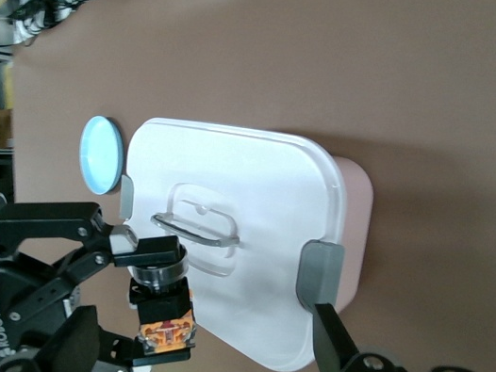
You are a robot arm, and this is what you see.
<question>what in-plane offset gets the end effector aligned with the switch at column 164, row 314 in the wrist cam view</question>
<answer>left 0.03m, down 0.03m</answer>
